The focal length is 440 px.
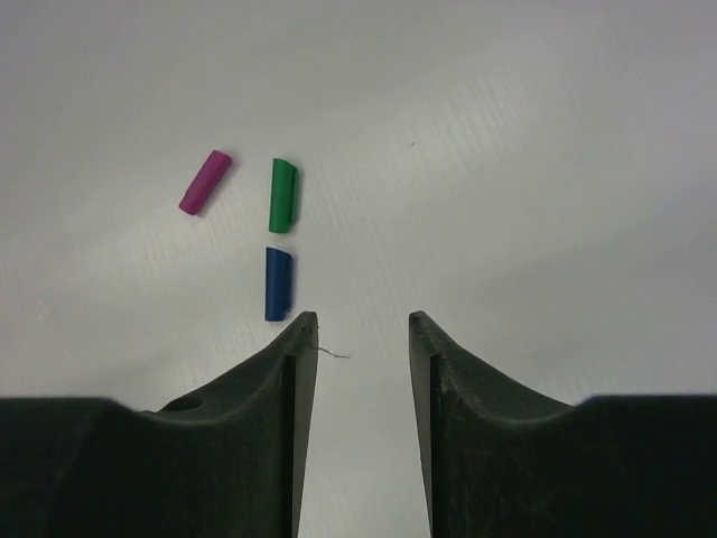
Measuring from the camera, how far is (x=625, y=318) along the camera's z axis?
0.720ft

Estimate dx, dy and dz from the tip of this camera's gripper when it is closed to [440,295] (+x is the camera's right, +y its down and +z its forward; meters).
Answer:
(0.041, -0.005, 0.087)

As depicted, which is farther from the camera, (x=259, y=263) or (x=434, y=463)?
(x=259, y=263)

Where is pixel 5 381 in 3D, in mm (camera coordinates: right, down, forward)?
(-235, 70, 283)

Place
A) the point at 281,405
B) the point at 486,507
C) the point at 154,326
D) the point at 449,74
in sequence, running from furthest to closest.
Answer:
the point at 154,326 → the point at 449,74 → the point at 281,405 → the point at 486,507

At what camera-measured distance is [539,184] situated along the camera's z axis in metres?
0.230

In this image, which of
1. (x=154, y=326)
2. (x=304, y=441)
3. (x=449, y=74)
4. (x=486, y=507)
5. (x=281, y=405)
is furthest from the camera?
(x=154, y=326)

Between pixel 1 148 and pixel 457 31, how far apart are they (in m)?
0.305

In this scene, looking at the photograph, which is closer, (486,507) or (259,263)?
(486,507)

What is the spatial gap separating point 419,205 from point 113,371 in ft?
0.694

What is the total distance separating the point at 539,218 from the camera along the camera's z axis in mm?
229

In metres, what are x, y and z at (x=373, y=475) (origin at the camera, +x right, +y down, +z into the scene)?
(0.004, 0.109, 0.239)

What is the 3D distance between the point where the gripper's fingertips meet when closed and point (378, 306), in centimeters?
9.4

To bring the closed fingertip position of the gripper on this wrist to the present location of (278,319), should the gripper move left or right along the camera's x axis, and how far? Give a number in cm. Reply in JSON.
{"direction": "left", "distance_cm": 4.8}

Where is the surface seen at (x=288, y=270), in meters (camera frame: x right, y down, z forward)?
(-0.044, -0.002, 0.251)

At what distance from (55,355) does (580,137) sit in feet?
1.109

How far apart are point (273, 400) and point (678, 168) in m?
0.234

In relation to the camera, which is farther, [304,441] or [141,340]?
[141,340]

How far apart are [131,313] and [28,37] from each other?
20.3 cm

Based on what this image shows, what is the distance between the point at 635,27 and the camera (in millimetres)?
225

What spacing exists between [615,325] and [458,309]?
0.257ft

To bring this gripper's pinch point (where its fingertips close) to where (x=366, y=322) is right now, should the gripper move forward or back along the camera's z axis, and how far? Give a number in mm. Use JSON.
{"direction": "forward", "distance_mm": 94}

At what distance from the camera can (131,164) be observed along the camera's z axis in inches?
10.82

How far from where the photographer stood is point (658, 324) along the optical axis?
0.217 metres

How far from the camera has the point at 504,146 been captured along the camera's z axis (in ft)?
0.768

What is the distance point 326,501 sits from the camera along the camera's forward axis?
0.242 meters

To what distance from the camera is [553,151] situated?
0.229 metres
